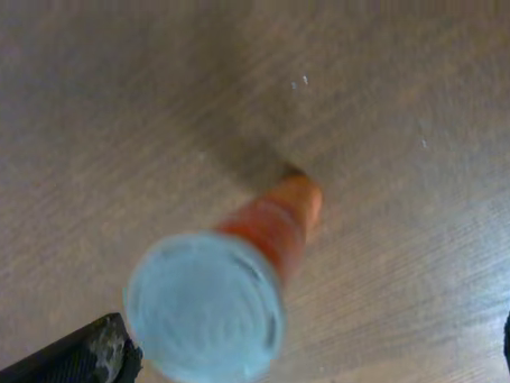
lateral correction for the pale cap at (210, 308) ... Left.
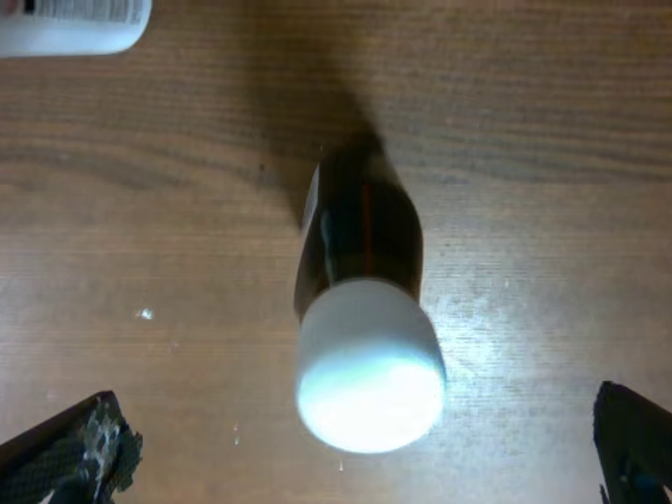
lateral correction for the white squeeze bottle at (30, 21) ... Left.
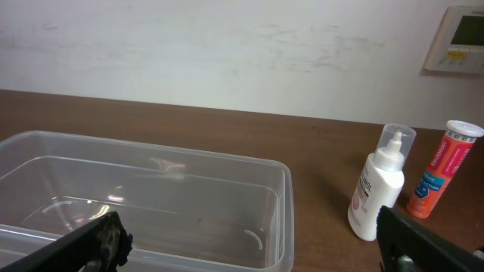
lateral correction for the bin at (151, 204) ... Left.
